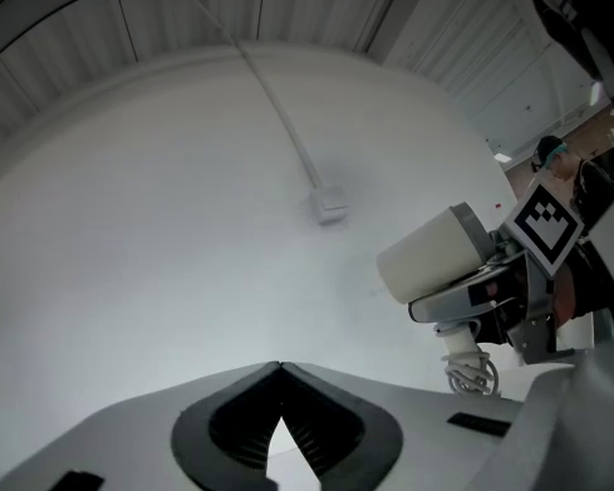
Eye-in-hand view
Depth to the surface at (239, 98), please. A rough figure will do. Approximately 60 cm.
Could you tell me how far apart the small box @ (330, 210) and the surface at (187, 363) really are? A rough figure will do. Approximately 50 cm.
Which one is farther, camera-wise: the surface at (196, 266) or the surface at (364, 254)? The surface at (364, 254).
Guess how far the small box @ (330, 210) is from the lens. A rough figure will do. Approximately 48 cm.
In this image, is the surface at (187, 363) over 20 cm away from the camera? Yes.
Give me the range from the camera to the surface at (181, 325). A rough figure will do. Approximately 34 cm.
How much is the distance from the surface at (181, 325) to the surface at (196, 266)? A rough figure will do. Approximately 14 cm.
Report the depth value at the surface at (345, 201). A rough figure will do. Approximately 50 cm.
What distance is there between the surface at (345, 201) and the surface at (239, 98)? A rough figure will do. Approximately 56 cm.
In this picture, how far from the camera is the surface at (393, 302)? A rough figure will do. Approximately 51 cm.
